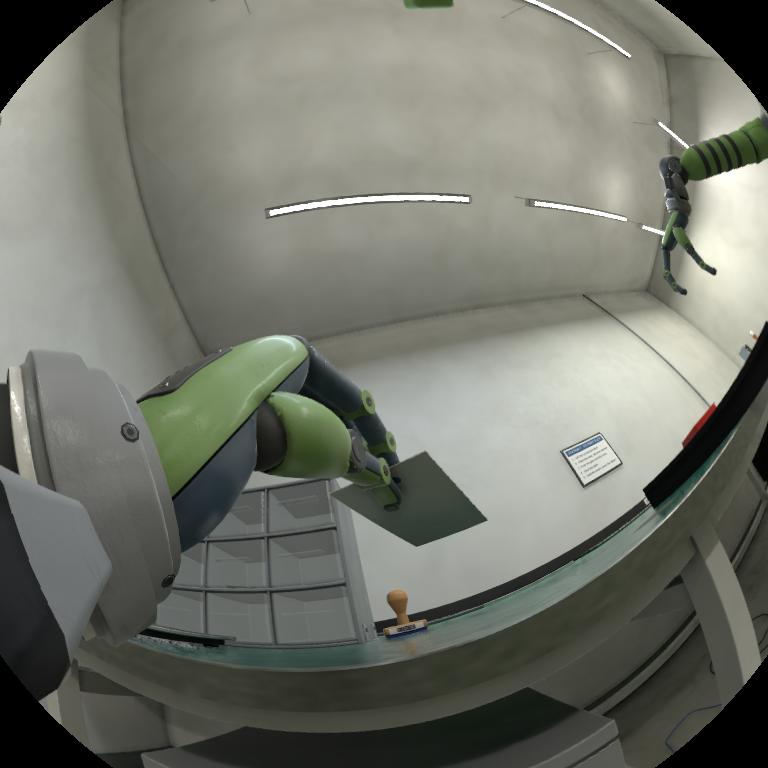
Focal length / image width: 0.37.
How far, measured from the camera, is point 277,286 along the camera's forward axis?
180.8cm

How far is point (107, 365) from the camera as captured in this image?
0.904 m

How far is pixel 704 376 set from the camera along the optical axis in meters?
1.344

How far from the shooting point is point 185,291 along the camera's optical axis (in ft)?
5.317

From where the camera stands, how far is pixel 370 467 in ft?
0.467

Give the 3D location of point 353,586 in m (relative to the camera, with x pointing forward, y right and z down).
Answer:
(0.352, -0.046, 0.307)

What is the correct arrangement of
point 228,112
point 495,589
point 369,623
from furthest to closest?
1. point 228,112
2. point 495,589
3. point 369,623

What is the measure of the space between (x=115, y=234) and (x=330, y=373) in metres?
1.870

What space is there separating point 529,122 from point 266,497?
8.595 ft

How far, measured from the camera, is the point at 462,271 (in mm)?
2032

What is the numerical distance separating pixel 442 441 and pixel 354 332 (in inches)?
47.09

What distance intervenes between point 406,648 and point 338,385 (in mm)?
185

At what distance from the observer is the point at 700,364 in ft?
4.766

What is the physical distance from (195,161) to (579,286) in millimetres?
3442

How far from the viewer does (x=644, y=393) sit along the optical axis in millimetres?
1363

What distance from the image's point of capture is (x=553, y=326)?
2.014 meters

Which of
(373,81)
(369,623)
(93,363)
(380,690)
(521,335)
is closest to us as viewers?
(380,690)

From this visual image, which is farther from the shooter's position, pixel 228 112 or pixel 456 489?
pixel 228 112

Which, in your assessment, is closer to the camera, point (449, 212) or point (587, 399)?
point (587, 399)

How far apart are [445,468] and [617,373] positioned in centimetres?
148.5

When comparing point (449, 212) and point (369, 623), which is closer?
point (369, 623)

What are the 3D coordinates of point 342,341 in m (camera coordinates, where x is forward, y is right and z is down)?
(2.107, -0.313, -0.321)

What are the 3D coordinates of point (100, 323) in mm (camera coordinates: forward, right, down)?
(862, -1383, -295)
